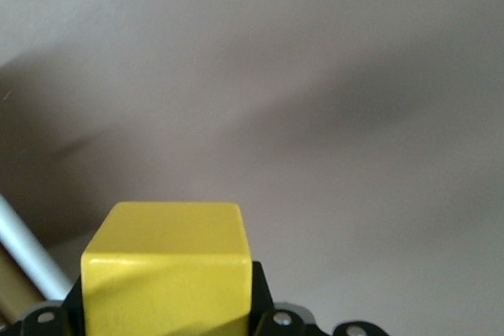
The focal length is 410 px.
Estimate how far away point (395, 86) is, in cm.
35.9
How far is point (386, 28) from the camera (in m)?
0.343
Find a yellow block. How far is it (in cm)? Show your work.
Pixel: (165, 266)
Edges: (83, 294), (250, 294)
Apparent size = 250 - 83 = 167 px
Real size ≈ 5.0 cm
Depth = focal length · real size / apparent size = 410 · 5.0 / 167 = 12.3 cm
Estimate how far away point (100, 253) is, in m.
0.120
